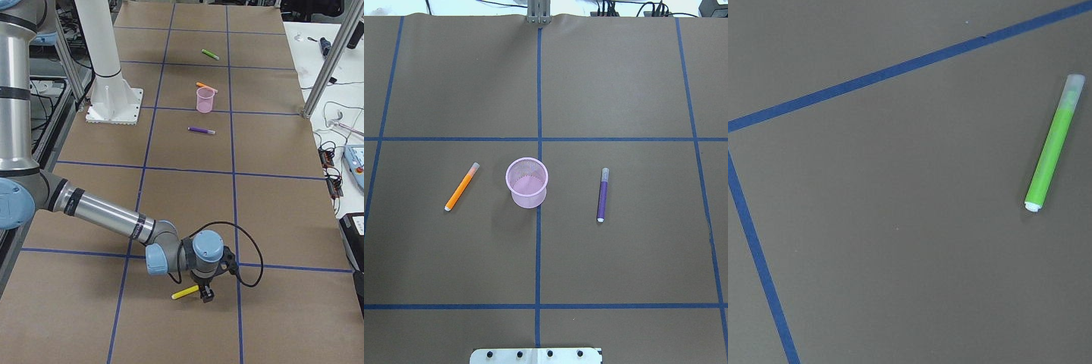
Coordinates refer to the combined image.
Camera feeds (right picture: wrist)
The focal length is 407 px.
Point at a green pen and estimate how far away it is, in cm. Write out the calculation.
Pixel: (1054, 143)
Endpoints: (1030, 211), (1077, 74)
Size in the image = √((1077 - 1030)² + (211 - 74)²) = 145 px
Actual size ≈ 13.5 cm
Distance = focal length × actual size / size in the image = 407 × 13.5 / 145 = 37.9 cm
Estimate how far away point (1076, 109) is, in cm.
38.9
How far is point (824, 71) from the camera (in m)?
0.385
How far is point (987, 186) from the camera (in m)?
0.384
